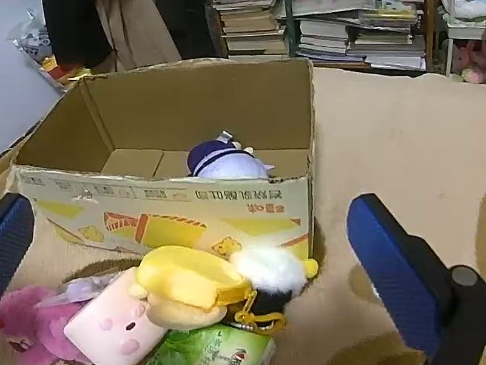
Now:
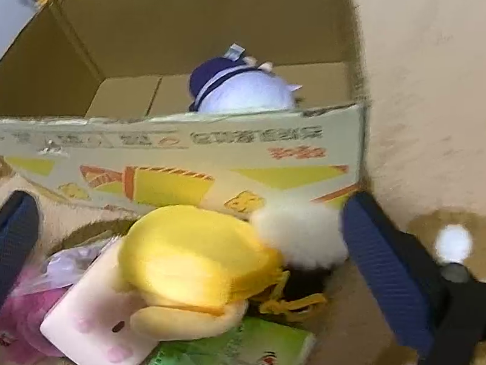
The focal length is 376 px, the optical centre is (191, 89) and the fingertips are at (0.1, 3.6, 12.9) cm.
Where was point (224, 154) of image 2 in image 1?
[216, 207]
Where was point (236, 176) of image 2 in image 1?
[223, 224]
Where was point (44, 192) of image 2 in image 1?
[63, 233]
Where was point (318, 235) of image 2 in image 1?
[279, 270]
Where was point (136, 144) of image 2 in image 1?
[155, 196]
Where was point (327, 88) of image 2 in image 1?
[292, 167]
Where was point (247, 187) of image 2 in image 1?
[229, 234]
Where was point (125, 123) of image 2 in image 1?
[150, 181]
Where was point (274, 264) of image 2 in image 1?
[247, 285]
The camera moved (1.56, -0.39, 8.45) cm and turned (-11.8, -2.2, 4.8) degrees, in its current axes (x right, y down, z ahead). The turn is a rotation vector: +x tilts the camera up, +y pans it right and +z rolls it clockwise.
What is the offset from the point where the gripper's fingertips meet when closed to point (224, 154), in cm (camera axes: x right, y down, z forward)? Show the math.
Match in image 1: (216, 207)
Lens distortion: too large to triangulate
Depth ≈ 17.2 cm
Right of the camera = (x − centre x) × depth / focal length = (224 − 191) × 17.2 / 376 = 1.5 cm
Down from the camera = (y − centre y) × depth / focal length = (154 − 89) × 17.2 / 376 = 3.0 cm
Offset = (right, down, depth) − fingertips = (1.5, 3.0, 17.2) − (0.1, 3.6, 12.9) = (1.4, -0.6, 4.3) cm
Is that point where the fingertips would close? no
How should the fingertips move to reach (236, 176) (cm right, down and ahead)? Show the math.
Match in image 1: (223, 224)
Lens distortion: too large to triangulate
Depth ≈ 18.6 cm
Right of the camera = (x − centre x) × depth / focal length = (236 − 191) × 18.6 / 376 = 2.2 cm
Down from the camera = (y − centre y) × depth / focal length = (176 − 89) × 18.6 / 376 = 4.3 cm
Offset = (right, down, depth) − fingertips = (2.2, 4.3, 18.6) − (0.1, 3.6, 12.9) = (2.1, 0.7, 5.7) cm
Is that point where the fingertips would close? no
